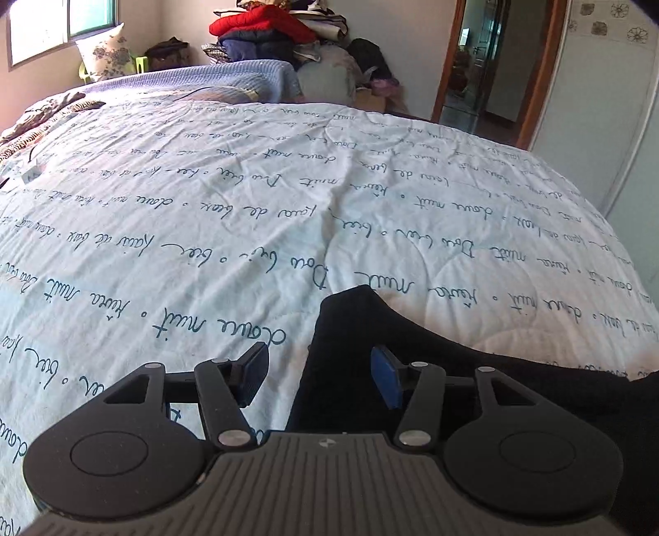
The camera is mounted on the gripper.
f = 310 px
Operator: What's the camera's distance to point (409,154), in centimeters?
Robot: 41.1 cm
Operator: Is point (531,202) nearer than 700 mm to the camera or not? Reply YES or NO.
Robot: YES
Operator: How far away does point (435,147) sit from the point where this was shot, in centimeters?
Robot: 44.7 cm
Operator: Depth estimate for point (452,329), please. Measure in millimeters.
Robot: 202 mm
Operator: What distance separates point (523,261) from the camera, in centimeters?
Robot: 26.1 cm
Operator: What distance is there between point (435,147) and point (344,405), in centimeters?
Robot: 43.9 cm
